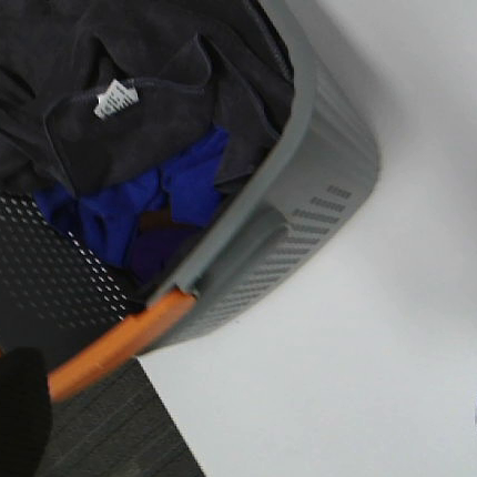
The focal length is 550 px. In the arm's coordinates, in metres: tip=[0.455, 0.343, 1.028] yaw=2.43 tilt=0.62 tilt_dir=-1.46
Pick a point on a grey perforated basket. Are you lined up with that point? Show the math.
Grey perforated basket: pixel (301, 189)
Spot straight below the gripper: (451, 306)
Offset right in the image ≈ -0.055 m
Offset up in the image ≈ 0.067 m
Image right, in the arm's axes = (cos(yaw), sin(yaw)) = (cos(2.43), sin(2.43)) = (-0.757, 0.653)
Image up, in the arm's axes = (-sin(yaw), cos(yaw)) = (-0.653, -0.757)
Move = offset right × image right + offset up × image up = -0.055 × (-0.757, 0.653) + 0.067 × (-0.653, -0.757) = (-0.002, -0.087) m
New position = tip + move = (0.455, 0.343) + (-0.002, -0.087) = (0.453, 0.256) m
Distance to move = √((-0.002)² + (-0.087)²) = 0.087 m
Lined up (within 0.02 m)? 0.087 ≥ 0.02, so no
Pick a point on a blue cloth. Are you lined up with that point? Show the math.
Blue cloth: pixel (145, 204)
Spot straight below the gripper: (451, 306)
Offset right in the image ≈ -0.220 m
Offset up in the image ≈ 0.073 m
Image right, in the arm's axes = (cos(yaw), sin(yaw)) = (cos(2.43), sin(2.43)) = (-0.757, 0.653)
Image up, in the arm's axes = (-sin(yaw), cos(yaw)) = (-0.653, -0.757)
Move = offset right × image right + offset up × image up = -0.220 × (-0.757, 0.653) + 0.073 × (-0.653, -0.757) = (0.119, -0.199) m
New position = tip + move = (0.455, 0.343) + (0.119, -0.199) = (0.574, 0.144) m
Distance to move = √(0.119² + (-0.199)²) = 0.232 m
Lined up (within 0.02 m)? 0.232 ≥ 0.02, so no
